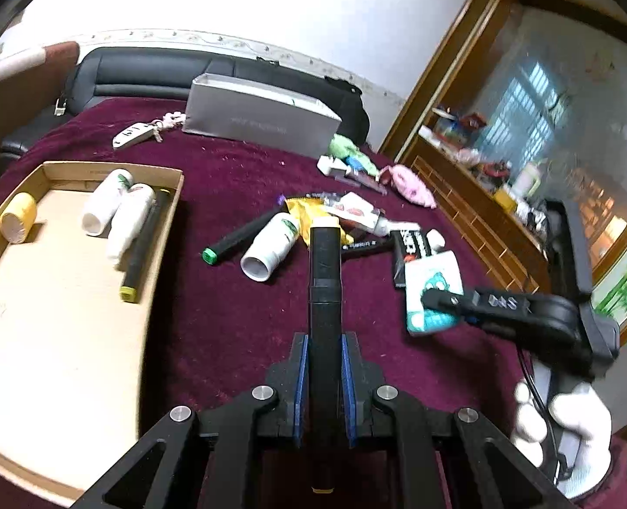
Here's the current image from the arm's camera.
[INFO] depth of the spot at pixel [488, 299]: 148 mm
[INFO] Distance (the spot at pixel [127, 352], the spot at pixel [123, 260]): 86 mm
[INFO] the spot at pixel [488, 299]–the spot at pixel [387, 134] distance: 1938 mm
